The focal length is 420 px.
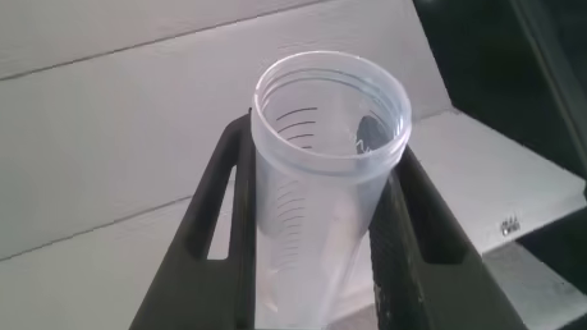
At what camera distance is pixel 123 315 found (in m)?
0.780

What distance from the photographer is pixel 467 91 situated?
291.9 cm

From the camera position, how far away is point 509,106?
8.632 feet

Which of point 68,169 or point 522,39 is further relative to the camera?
point 522,39

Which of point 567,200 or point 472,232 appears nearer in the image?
point 472,232

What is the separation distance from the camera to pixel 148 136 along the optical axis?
99.5 centimetres

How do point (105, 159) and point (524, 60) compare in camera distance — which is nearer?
point (105, 159)

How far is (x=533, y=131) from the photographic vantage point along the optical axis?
98.50 inches

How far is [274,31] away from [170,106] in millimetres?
338

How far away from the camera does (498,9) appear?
2529 millimetres

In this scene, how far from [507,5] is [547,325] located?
2086 mm

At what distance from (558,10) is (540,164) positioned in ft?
6.640

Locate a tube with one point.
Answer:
[325, 182]

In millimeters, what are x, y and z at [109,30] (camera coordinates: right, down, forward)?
(-448, -328, 972)

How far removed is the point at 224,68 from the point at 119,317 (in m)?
0.625

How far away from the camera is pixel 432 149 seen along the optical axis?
3.711 ft

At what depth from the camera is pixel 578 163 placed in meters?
2.212

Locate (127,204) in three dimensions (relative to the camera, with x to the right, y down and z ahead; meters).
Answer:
(-0.393, 0.092, 0.966)
